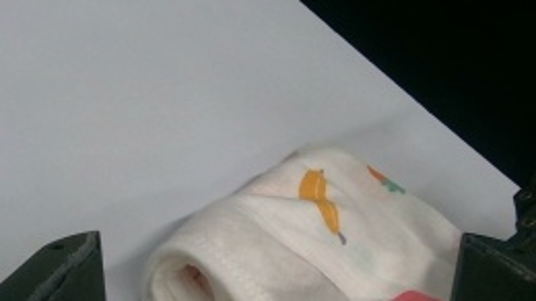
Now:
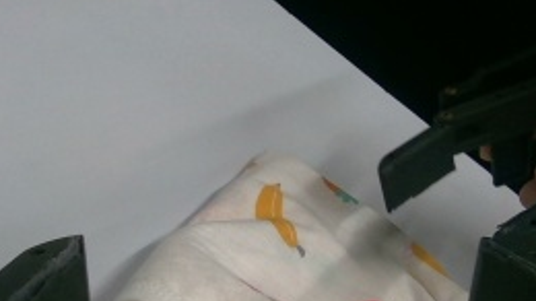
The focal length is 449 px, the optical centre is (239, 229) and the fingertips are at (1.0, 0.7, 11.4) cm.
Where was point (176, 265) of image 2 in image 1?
[221, 224]
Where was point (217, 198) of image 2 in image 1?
[260, 179]
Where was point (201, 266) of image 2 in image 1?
[246, 229]
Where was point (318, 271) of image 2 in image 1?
[361, 257]
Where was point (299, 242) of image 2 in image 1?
[341, 229]
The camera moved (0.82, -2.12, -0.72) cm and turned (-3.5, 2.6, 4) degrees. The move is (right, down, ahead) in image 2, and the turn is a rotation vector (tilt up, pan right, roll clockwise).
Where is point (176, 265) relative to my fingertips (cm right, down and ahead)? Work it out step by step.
Same point in image 1: (221, 224)
Lens distortion: small
Corrected for the turn = (221, 224) rotated by (3.5, -2.6, -4) degrees = (199, 198)
Shift in y = 198 - 265 = -67 px
Pixels from centre = 198 - 229 = -31 px
Depth = (focal length * move down - pixels from centre * move ahead) / shift = (449 * (-2.12) - (-31) * (-0.72)) / (-67) = (-951.88 - 22.32) / (-67) = -974.2 / (-67) = 14.5 cm
Right of the camera = (x - centre x) * depth / focal length = (176 - 239) * 14.5 / 449 = -2.0 cm
Down from the camera = (y - centre y) * depth / focal length = (265 - 229) * 14.5 / 449 = 1.2 cm
Offset = (right, down, depth) - fingertips = (-2.0, 1.2, 14.5) - (1.0, 0.7, 11.4) = (-3.0, 0.5, 3.1) cm
If I closed now, would that point be between the fingertips? no
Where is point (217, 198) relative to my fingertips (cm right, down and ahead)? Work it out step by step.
Same point in image 1: (260, 179)
Lens distortion: small
Corrected for the turn = (260, 179) rotated by (3.5, -2.6, -4) degrees = (235, 150)
Shift in y = 150 - 198 = -48 px
Pixels from centre = 150 - 229 = -79 px
Depth = (focal length * move down - pixels from centre * move ahead) / shift = (449 * (-2.12) - (-79) * (-0.72)) / (-48) = (-951.88 - 56.88) / (-48) = -1008.76 / (-48) = 21.0 cm
Right of the camera = (x - centre x) * depth / focal length = (217 - 239) * 21.0 / 449 = -1.0 cm
Down from the camera = (y - centre y) * depth / focal length = (198 - 229) * 21.0 / 449 = -1.4 cm
Offset = (right, down, depth) - fingertips = (-1.0, -1.4, 21.0) - (1.0, 0.7, 11.4) = (-2.0, -2.1, 9.6) cm
If I closed now, would that point be between the fingertips? no
